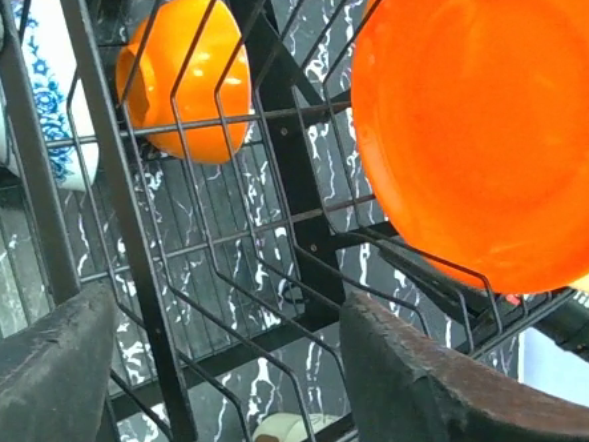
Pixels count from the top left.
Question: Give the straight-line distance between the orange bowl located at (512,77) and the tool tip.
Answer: 14.8 centimeters.

